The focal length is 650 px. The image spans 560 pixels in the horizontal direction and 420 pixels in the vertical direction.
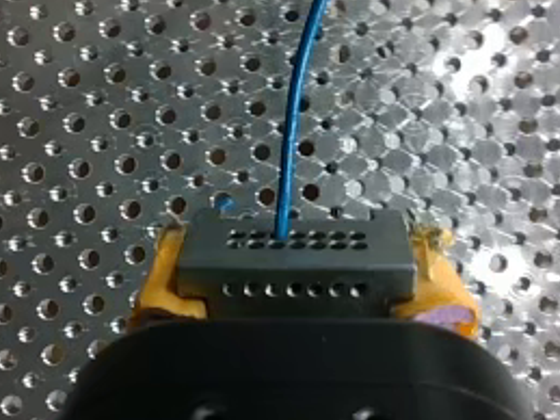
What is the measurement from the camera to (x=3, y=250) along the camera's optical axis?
288 millimetres

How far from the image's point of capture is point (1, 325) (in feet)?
0.944

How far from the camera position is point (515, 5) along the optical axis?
0.292 metres

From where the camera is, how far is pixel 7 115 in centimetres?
28.9

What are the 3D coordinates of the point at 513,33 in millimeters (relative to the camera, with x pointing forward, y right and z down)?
(293, 106, -80)

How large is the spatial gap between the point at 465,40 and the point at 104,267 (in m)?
0.192

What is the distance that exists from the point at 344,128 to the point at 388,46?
4.2 centimetres

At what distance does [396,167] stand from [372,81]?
4.0 cm

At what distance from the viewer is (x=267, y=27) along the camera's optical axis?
29.1 cm

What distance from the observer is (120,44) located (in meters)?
0.290

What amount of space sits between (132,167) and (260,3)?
0.093 m

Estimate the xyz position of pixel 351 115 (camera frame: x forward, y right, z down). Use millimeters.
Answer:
(290, 32, -42)

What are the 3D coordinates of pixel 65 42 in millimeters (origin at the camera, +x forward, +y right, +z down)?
(291, -95, -74)

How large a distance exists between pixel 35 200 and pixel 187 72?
0.287 feet

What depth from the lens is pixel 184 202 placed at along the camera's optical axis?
0.957ft

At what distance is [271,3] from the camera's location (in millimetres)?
291

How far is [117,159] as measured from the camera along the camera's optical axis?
290 millimetres
